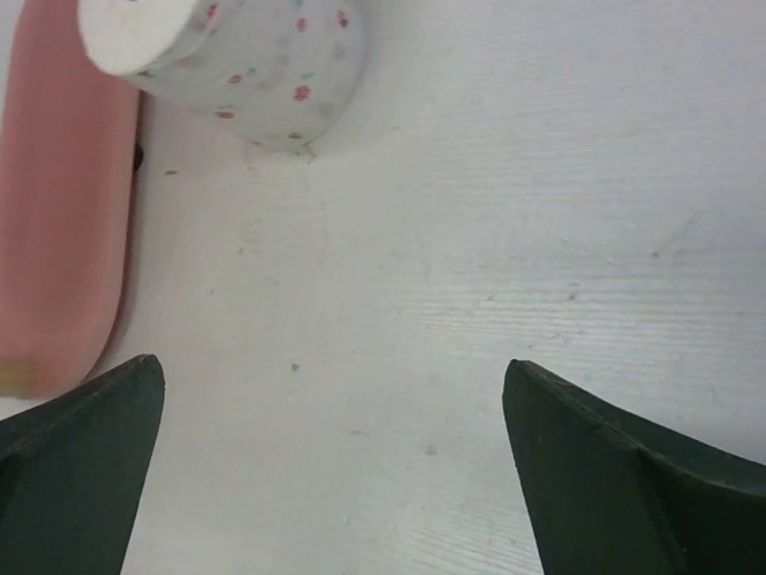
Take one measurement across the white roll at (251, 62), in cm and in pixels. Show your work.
Real span ≈ 14.2 cm
Edges: (93, 62), (363, 62)
Apparent span = 363 − 93 = 270 px
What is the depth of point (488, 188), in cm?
28.2
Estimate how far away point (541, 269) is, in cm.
26.1
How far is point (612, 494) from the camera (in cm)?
8.9
